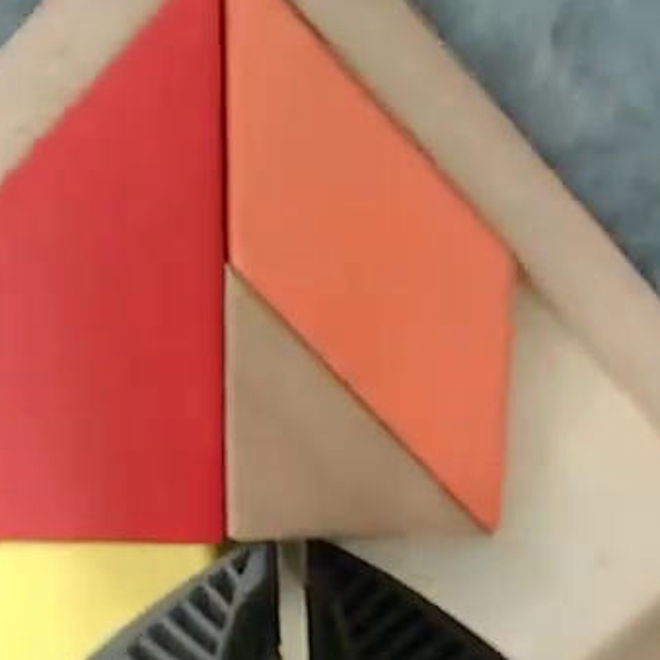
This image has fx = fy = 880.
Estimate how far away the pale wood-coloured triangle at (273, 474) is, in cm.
11.6
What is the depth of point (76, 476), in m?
0.115
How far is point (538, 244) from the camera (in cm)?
11.1
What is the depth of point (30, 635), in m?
0.121
